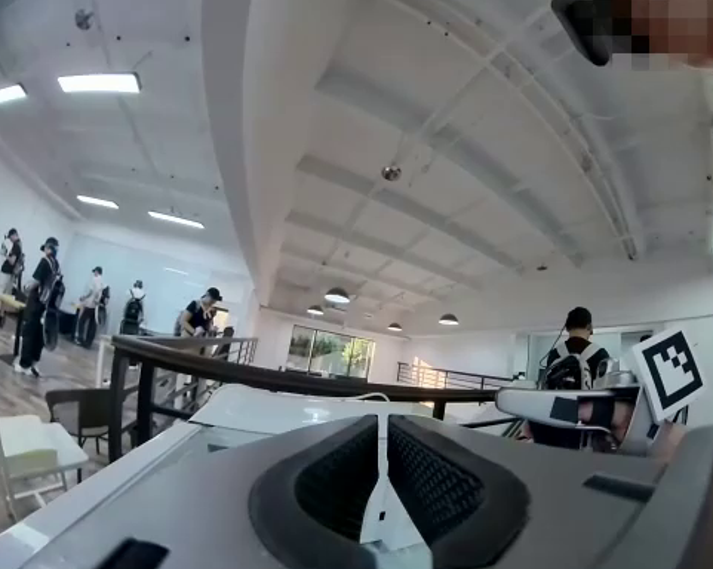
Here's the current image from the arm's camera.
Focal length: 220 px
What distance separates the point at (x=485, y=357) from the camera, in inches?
210.0 inches.
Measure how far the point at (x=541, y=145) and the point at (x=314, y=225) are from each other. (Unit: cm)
Straight line: 422.1 centimeters.
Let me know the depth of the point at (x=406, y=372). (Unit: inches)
Maybe 236.5 inches.
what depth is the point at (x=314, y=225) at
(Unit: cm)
Approximately 483.1 centimeters.
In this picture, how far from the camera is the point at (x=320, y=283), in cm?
678.9 centimeters.
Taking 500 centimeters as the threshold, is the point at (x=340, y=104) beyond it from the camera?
no
